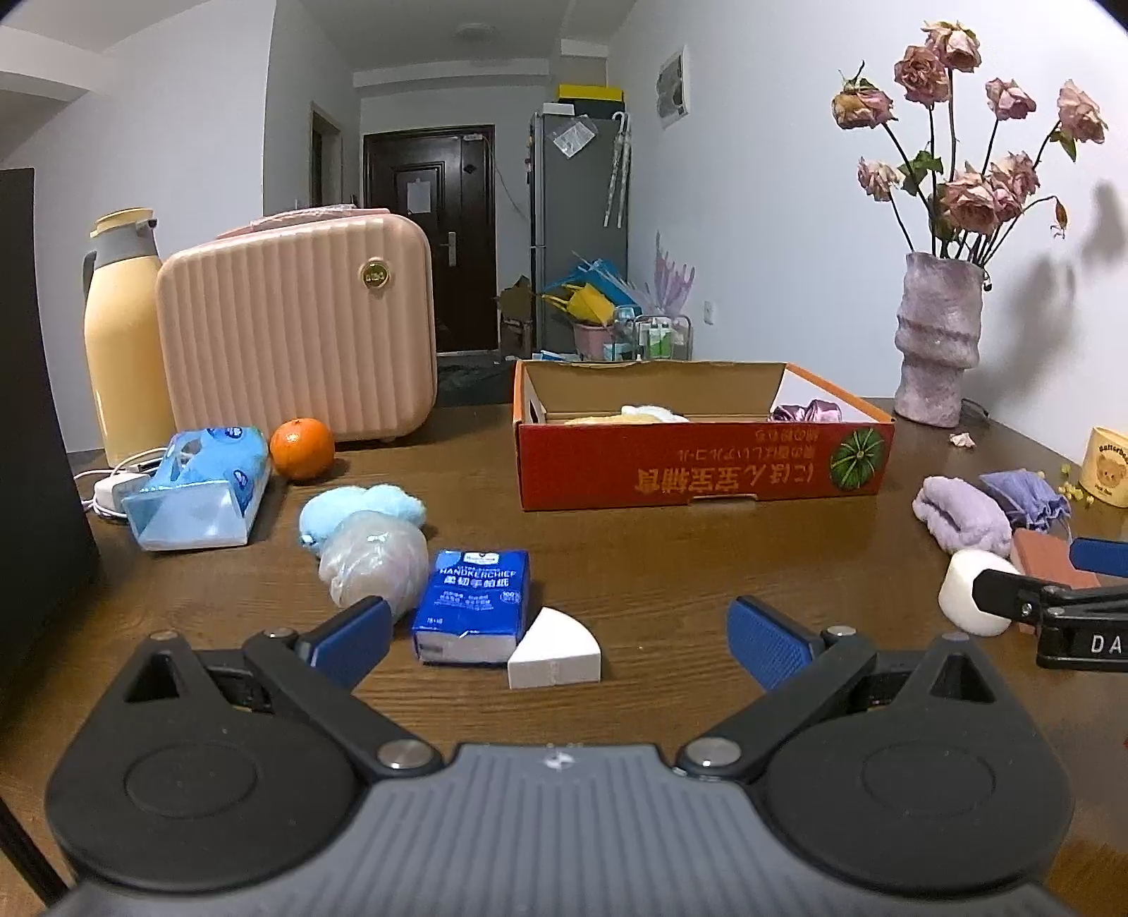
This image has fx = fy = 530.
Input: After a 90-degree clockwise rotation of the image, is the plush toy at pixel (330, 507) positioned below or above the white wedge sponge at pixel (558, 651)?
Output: above
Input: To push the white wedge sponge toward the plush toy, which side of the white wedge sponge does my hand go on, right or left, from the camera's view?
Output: right
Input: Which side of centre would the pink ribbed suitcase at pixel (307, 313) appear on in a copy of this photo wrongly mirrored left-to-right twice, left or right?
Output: left
